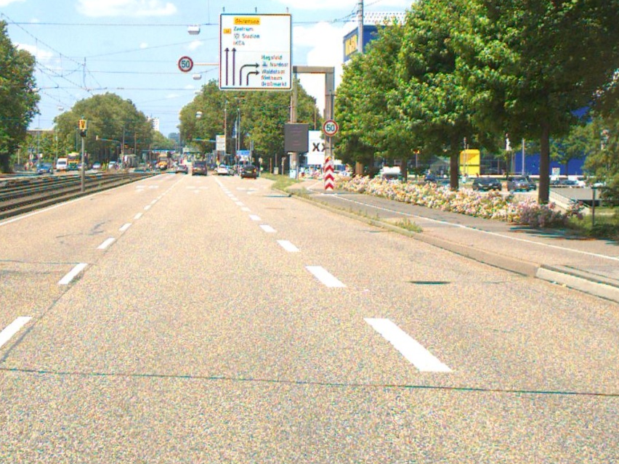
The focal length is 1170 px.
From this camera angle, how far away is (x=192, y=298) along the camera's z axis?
12210 millimetres

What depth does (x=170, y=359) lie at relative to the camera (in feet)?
27.7

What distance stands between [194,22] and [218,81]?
10.5 meters

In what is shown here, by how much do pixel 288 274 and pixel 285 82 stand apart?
1618 inches

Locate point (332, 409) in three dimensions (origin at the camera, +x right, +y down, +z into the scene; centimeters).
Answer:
(13, 98, 693)

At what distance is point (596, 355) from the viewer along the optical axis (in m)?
9.18

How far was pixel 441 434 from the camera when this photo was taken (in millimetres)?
6424

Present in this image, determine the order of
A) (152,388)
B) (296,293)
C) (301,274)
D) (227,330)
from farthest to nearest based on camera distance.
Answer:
(301,274) > (296,293) > (227,330) > (152,388)

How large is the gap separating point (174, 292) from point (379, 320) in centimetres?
290

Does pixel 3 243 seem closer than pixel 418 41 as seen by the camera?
Yes

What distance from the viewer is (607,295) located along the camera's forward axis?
13.5 m

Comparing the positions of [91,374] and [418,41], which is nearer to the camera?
[91,374]

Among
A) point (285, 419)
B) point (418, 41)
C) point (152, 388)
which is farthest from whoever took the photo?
point (418, 41)

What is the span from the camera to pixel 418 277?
15245 mm

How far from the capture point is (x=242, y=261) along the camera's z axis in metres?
17.1

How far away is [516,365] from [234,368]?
202 centimetres

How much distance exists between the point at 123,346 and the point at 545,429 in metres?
3.62

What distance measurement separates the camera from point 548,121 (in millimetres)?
33014

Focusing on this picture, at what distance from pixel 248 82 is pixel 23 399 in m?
49.2

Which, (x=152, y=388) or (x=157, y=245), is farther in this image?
(x=157, y=245)

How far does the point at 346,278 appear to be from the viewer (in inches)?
579

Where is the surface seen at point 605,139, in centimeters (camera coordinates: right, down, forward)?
(1608, -488, 6533)

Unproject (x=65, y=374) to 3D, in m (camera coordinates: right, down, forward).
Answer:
(-1.65, 0.92, 7.87)
